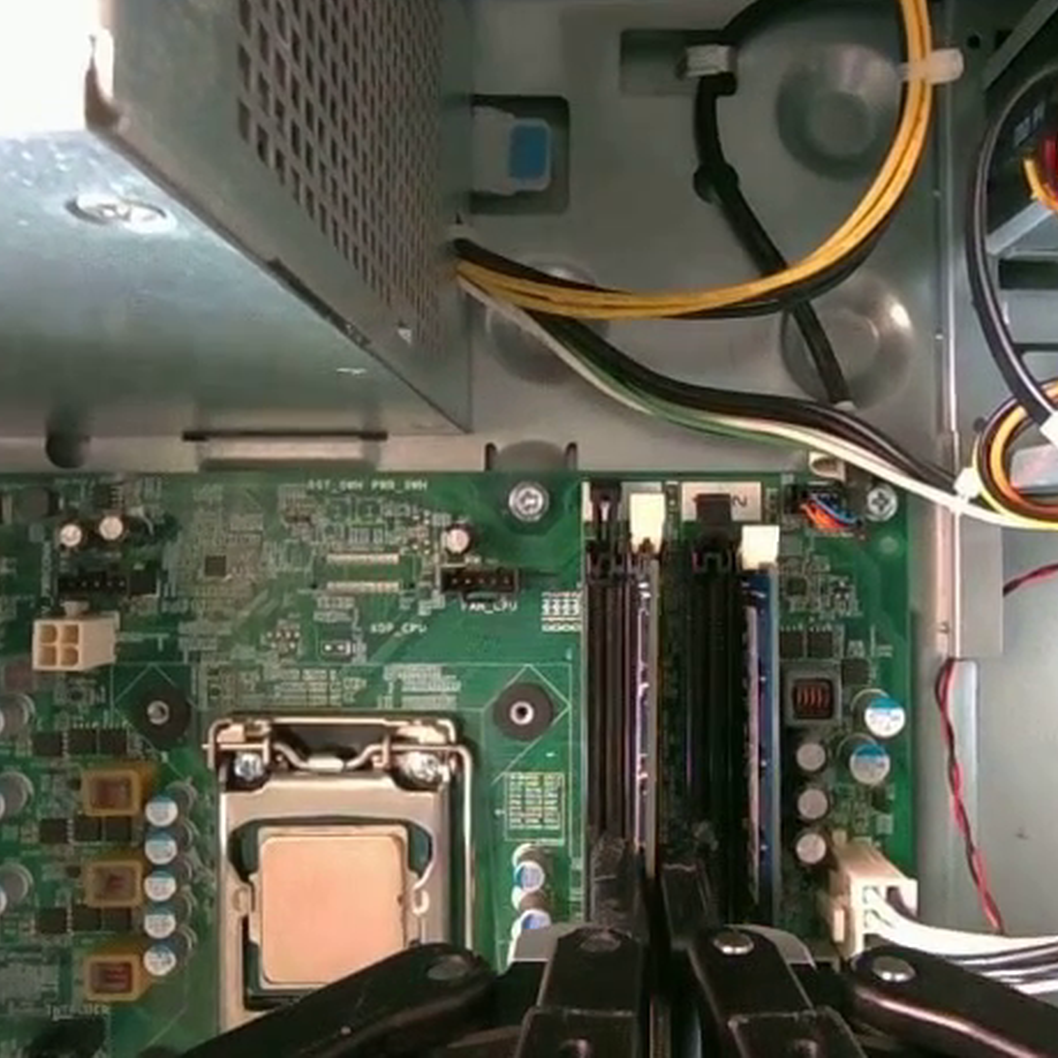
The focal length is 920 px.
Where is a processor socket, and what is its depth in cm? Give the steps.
Pixel: (330, 897)
Opposite edges: (220, 872), (469, 862)
Span in pixels = √((469 - 220)² + (872 - 862)²) = 249 px
Real span ≈ 4.9 cm
Distance = focal length × real span / span in pixels = 920 × 4.9 / 249 = 18.1 cm
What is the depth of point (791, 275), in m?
0.158
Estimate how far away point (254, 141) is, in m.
0.070
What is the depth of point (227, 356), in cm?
11.1
